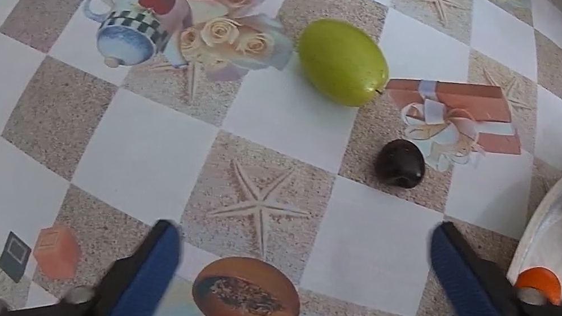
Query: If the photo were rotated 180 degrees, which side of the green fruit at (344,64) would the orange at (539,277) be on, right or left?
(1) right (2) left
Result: 2
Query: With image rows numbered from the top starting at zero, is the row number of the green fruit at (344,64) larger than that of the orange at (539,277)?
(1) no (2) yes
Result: 1
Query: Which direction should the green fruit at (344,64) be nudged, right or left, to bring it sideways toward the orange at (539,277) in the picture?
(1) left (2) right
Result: 2
